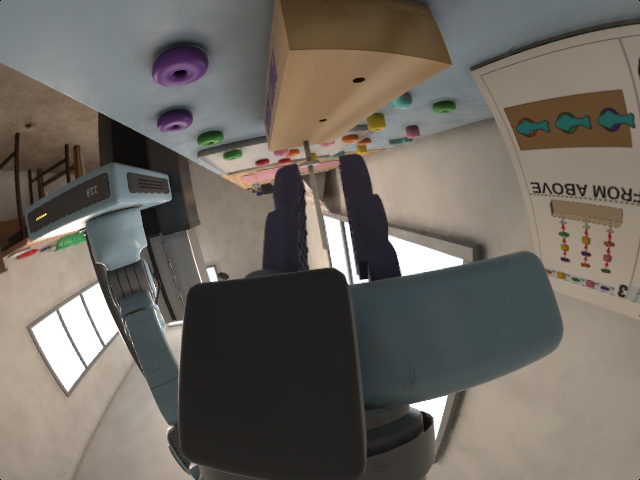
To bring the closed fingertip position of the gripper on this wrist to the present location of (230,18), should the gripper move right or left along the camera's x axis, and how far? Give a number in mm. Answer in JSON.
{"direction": "left", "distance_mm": 34}

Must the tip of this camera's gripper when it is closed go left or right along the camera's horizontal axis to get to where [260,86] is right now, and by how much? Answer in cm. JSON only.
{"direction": "left", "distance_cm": 4.0}

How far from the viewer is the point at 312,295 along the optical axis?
0.119 feet

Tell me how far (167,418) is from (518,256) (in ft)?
1.341

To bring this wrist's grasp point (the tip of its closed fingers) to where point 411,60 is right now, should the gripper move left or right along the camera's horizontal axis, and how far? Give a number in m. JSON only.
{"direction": "right", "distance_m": 0.050}

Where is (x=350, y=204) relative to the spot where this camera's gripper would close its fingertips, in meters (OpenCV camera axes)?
(0.020, 0.018, -0.025)

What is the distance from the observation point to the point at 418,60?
82 millimetres

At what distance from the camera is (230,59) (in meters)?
0.113

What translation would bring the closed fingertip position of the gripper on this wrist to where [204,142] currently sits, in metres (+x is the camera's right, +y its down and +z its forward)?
(-0.127, -0.083, 0.130)

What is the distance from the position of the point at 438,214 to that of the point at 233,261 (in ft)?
12.259

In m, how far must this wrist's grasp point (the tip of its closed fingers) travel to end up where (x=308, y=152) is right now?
0.147

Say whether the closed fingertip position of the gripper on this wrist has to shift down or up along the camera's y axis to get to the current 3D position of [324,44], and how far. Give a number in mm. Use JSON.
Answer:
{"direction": "up", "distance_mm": 42}

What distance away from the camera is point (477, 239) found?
1.523 feet

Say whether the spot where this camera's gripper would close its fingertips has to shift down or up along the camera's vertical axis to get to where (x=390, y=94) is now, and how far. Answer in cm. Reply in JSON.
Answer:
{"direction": "up", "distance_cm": 6.1}

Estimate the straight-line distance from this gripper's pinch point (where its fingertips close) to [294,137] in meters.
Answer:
0.127

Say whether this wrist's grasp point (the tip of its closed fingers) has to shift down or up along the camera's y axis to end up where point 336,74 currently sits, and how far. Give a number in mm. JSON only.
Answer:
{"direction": "up", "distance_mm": 47}

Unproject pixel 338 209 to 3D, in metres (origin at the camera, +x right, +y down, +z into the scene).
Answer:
(0.112, -0.184, 1.445)

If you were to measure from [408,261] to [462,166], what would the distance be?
15.45 inches

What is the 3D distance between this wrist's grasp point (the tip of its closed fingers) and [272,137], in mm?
112

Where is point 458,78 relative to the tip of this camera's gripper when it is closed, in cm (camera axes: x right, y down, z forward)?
(14.7, -13.0, 6.0)
